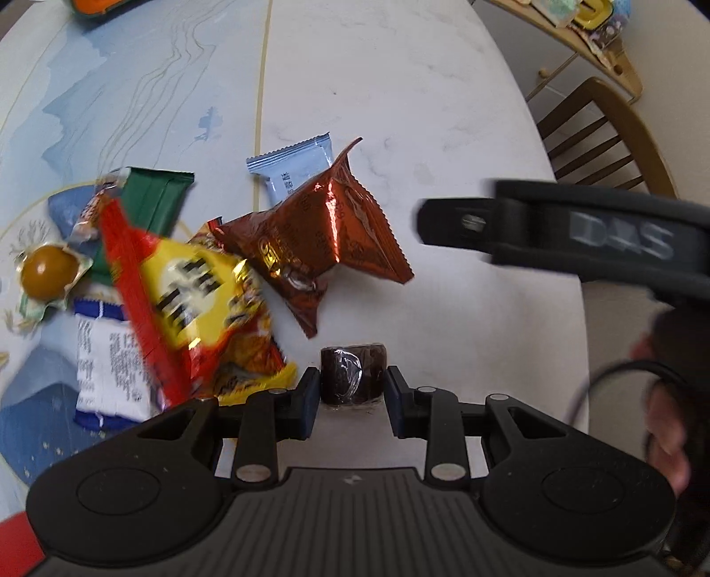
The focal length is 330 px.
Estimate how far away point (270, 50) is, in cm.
24.5
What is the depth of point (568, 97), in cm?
54.5
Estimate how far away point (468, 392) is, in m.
0.232
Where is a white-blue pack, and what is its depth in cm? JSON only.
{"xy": [287, 167], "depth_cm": 20.3}
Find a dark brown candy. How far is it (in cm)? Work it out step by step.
Position in the image: (351, 371)
Endpoints: (352, 346), (355, 404)
Size in pixels = √((355 - 352)² + (404 - 346)²) = 58 px
Actual size ≈ 2.6 cm
Depth = focal length · actual size / size in pixels = 330 · 2.6 / 58 = 14.8 cm
